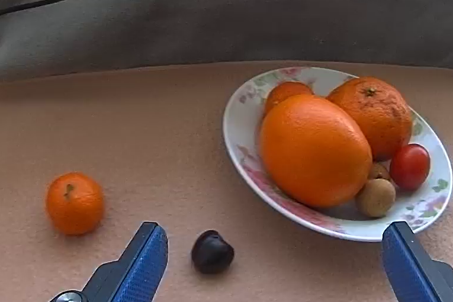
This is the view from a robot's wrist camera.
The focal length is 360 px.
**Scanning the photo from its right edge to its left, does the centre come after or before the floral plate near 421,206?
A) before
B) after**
B

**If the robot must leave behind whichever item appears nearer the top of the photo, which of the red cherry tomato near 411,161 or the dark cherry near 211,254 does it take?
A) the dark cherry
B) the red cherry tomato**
A

